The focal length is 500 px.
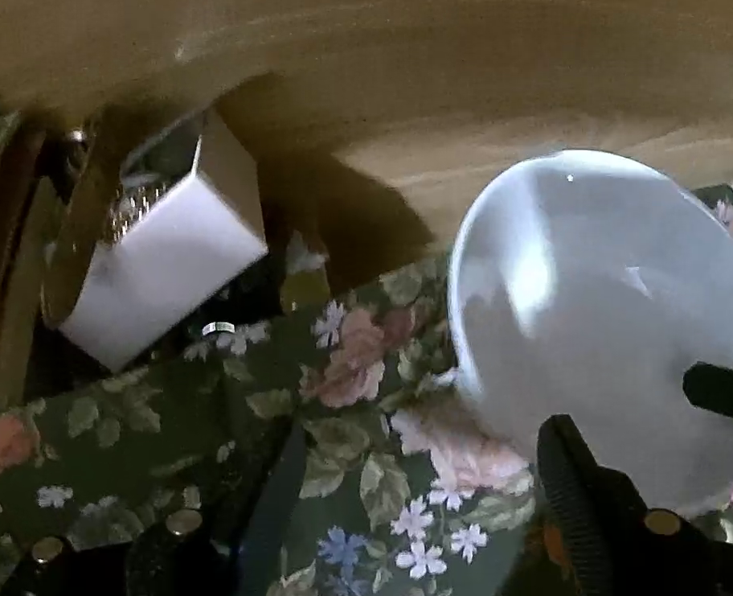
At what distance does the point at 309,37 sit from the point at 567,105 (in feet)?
0.41

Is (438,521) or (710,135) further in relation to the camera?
(710,135)

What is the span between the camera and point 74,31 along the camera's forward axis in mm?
133

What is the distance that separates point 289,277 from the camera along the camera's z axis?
16.7 cm

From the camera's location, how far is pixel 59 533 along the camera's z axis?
0.408 feet

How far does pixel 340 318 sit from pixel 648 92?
0.19m

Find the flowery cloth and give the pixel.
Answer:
(341, 585)

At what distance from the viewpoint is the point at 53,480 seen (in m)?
0.11

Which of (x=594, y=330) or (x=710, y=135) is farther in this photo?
(x=710, y=135)

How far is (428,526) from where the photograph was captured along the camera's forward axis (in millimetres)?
162

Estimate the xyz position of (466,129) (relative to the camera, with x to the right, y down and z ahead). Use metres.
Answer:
(0.044, -0.076, 0.210)

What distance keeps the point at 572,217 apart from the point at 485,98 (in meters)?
0.06

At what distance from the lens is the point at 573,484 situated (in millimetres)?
85

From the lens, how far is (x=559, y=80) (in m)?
0.20

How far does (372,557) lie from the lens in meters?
0.16

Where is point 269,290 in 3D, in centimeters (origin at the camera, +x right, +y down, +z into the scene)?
(-3.2, -0.2, 16.2)

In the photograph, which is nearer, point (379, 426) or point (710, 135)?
point (379, 426)

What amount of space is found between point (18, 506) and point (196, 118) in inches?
5.11
